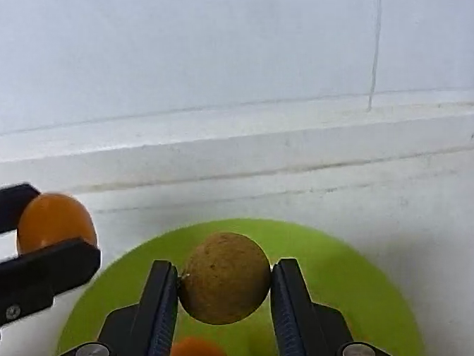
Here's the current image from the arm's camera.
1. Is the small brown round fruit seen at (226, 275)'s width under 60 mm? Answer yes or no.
Yes.
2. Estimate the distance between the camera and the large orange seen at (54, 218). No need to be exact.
144 mm.
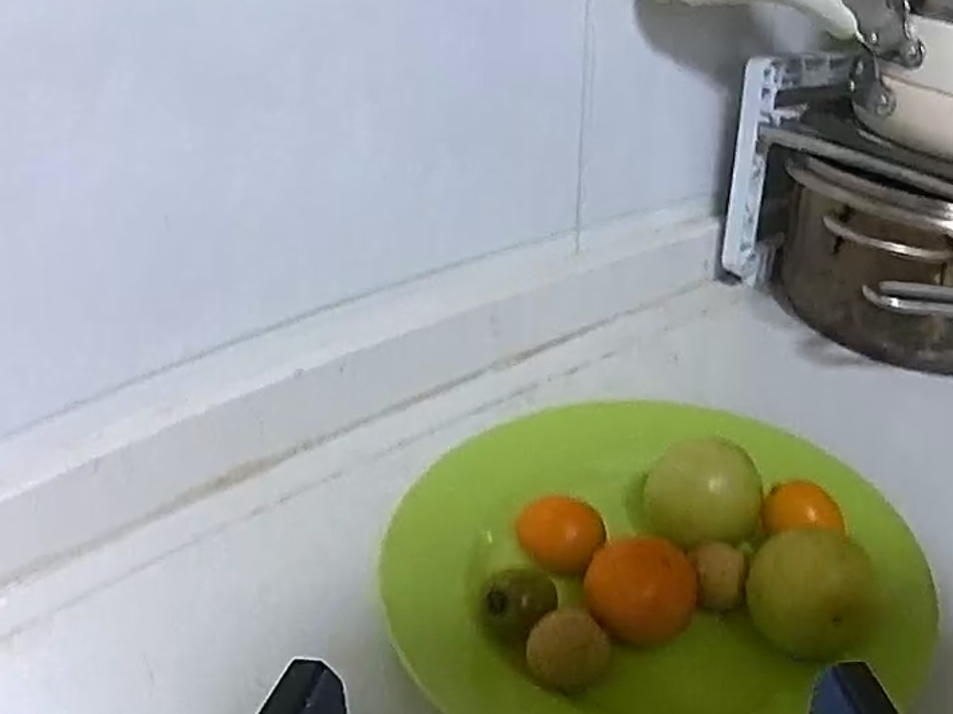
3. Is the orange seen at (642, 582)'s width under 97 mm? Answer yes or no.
Yes.
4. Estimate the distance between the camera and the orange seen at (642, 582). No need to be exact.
282 mm.
